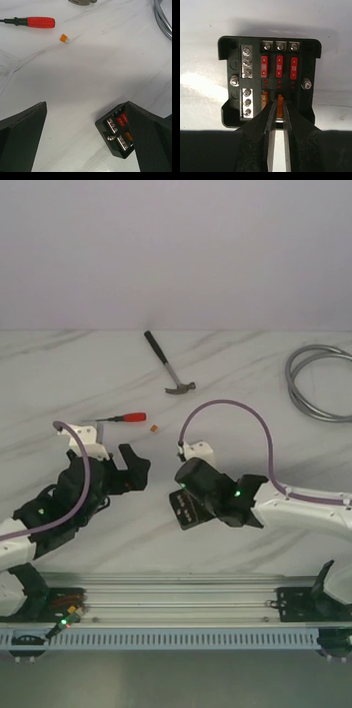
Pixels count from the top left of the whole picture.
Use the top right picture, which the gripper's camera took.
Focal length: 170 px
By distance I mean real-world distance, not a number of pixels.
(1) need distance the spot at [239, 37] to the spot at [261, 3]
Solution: approximately 4.5 centimeters
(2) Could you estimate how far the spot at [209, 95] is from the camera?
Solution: approximately 19.2 centimeters
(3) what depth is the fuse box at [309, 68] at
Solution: approximately 15.2 centimeters
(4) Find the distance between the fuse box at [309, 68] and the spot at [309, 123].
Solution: approximately 7.6 centimeters
